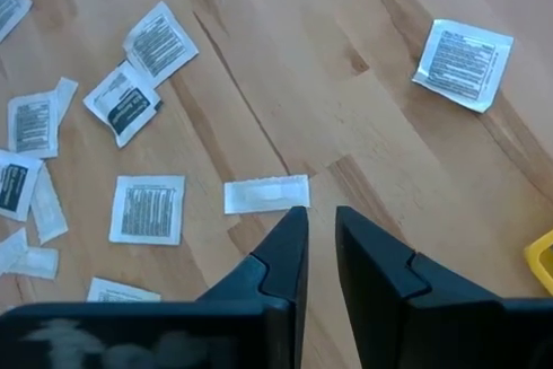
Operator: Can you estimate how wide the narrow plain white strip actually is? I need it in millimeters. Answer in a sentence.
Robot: I'd estimate 23 mm.
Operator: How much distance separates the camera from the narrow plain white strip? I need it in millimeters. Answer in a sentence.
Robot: I'd estimate 255 mm.
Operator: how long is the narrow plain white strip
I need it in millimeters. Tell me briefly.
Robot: around 61 mm
